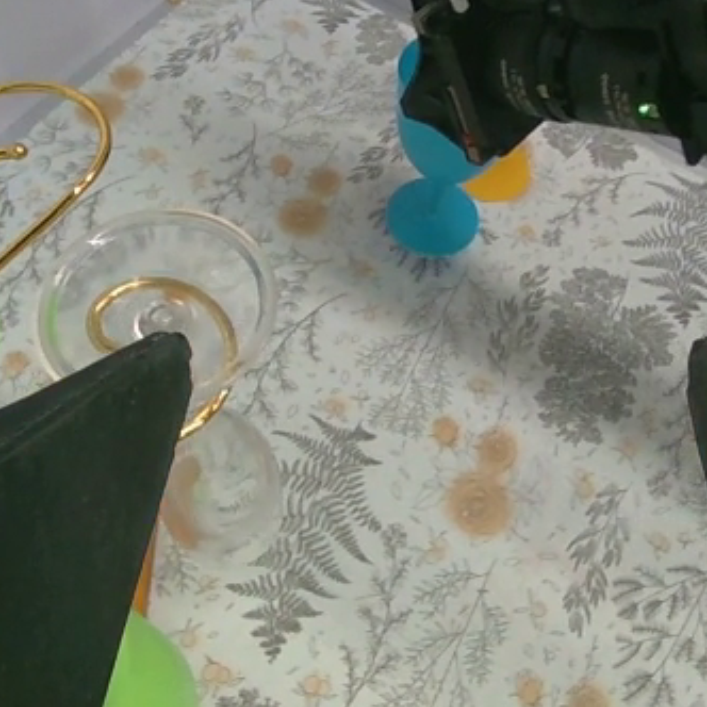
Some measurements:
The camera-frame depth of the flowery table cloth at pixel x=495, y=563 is 55.1 cm.
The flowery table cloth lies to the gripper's right.
